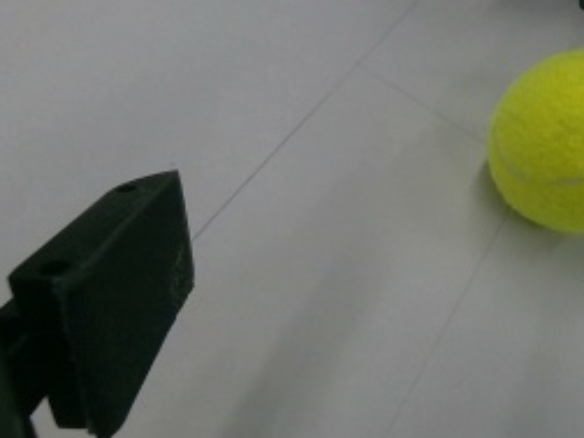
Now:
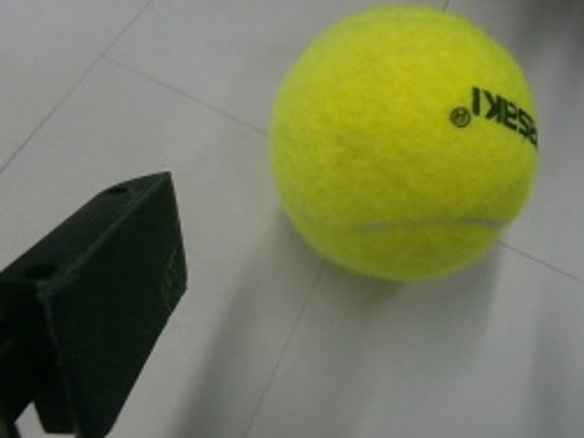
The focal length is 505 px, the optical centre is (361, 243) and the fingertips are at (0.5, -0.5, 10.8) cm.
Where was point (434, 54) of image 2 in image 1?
out of view
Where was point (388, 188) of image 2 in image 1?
out of view
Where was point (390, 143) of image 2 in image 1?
out of view
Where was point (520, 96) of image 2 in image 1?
out of view
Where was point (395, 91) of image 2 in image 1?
out of view
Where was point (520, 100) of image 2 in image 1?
out of view
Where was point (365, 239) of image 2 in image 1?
[562, 190]
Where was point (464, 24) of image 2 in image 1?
out of view
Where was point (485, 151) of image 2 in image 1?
out of view
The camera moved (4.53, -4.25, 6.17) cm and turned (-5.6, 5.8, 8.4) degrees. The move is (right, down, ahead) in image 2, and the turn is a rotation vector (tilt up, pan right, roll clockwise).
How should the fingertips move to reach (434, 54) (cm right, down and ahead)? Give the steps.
Match in image 1: out of view, so can't triangulate
Depth by eye ≈ 10.2 cm
Right of the camera = (x − centre x) × depth ÷ focal length = (434 − 361) × 10.2 ÷ 505 = 1.5 cm
Down from the camera = (y − centre y) × depth ÷ focal length = (54 − 243) × 10.2 ÷ 505 = -3.8 cm
From the fingertips = (right, down, depth) − fingertips = (1.5, -3.8, 10.2) − (0.5, -0.5, 10.8) = (1.0, -3.3, -0.6) cm
Between the fingers? no
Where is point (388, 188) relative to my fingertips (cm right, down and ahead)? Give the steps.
Match in image 1: out of view, so can't triangulate
Depth by eye ≈ 10.1 cm
Right of the camera = (x − centre x) × depth ÷ focal length = (388 − 361) × 10.1 ÷ 505 = 0.5 cm
Down from the camera = (y − centre y) × depth ÷ focal length = (188 − 243) × 10.1 ÷ 505 = -1.1 cm
From the fingertips = (right, down, depth) − fingertips = (0.5, -1.1, 10.1) − (0.5, -0.5, 10.8) = (0.0, -0.6, -0.7) cm
Between the fingers? yes
